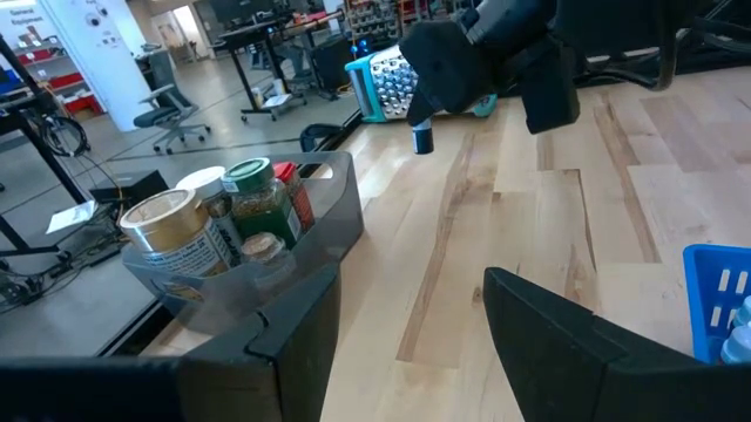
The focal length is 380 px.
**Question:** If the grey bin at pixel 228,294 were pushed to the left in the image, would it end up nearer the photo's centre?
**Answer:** no

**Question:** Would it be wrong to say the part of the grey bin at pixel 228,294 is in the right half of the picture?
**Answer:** yes

